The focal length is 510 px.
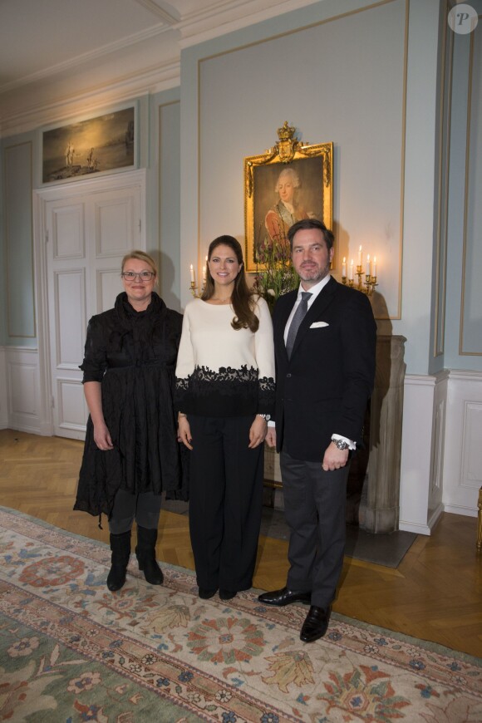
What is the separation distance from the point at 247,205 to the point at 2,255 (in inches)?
144

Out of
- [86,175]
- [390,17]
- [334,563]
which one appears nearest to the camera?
[334,563]

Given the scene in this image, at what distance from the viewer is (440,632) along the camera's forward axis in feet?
7.00

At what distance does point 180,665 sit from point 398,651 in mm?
840

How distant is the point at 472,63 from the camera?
336 cm

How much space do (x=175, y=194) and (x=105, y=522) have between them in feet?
9.67

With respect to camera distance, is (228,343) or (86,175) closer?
(228,343)

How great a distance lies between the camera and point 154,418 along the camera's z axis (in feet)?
7.73

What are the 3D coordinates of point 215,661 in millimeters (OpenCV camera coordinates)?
(-95, 1126, 1923)

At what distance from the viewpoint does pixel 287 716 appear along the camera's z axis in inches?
65.0

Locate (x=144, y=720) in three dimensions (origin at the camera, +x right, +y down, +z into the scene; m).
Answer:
(-0.31, 1.15, 1.64)

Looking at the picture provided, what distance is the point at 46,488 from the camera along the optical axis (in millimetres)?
4027

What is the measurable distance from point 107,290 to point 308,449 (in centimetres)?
377

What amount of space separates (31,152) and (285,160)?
3.50m

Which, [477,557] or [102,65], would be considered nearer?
[477,557]

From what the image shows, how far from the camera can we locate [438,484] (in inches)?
137

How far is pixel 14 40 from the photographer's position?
4.37 m

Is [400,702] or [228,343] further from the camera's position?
[228,343]

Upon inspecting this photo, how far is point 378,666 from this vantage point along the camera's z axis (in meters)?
1.89

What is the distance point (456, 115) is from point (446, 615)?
10.0 ft

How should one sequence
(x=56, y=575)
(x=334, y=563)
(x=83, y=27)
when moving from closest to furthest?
(x=334, y=563), (x=56, y=575), (x=83, y=27)

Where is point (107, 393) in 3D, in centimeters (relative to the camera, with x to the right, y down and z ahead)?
(-62, 15, 236)

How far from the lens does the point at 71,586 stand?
2.50m
